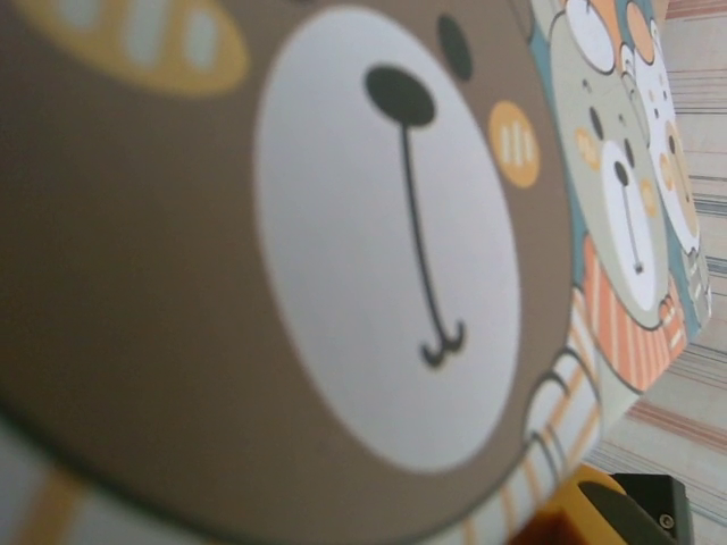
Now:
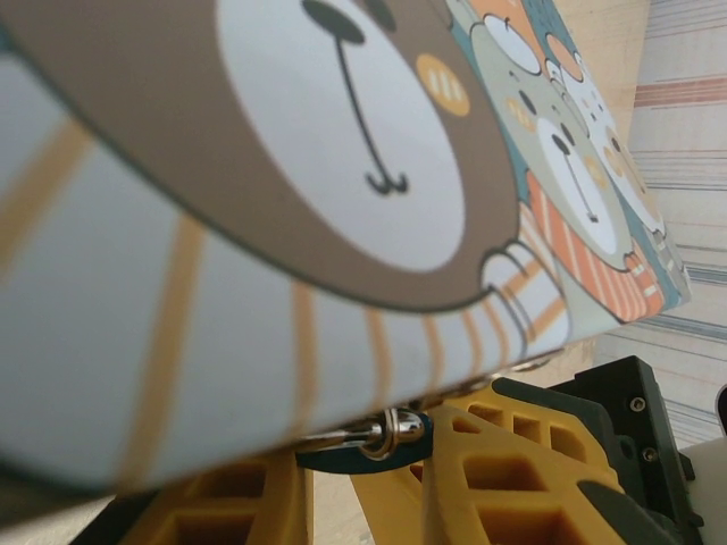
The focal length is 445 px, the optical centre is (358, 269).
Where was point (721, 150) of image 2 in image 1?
out of view
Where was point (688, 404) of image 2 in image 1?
[696, 343]
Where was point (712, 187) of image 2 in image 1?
out of view
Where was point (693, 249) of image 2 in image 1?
[716, 181]
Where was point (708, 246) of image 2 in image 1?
out of view
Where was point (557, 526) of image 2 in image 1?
on the gripper
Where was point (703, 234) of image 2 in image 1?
out of view
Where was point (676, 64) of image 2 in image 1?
out of view
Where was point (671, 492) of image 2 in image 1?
out of view
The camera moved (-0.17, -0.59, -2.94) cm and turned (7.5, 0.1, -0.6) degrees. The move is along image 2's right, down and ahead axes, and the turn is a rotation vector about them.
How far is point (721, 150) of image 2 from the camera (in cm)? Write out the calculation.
Same point in image 1: out of view, so can't triangulate
Estimated depth ≈ 53.8 cm
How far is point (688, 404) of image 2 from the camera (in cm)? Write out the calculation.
Same point in image 1: (696, 343)
Lens distortion: small
Without the rotation = (696, 343) rotated by (-7.5, -0.1, 0.6) degrees = (704, 408)
Disparity in x = 704 - 688 = 16 px
Pixels from centre = 704 - 358 = 346 px
Depth = (focal length × move right - pixels from centre × move ahead) / disparity = (445 × (-0.17) - 346 × (-2.94)) / 16 = (-75.65 - (-1017.24)) / 16 = 941.59 / 16 = 58.8 cm
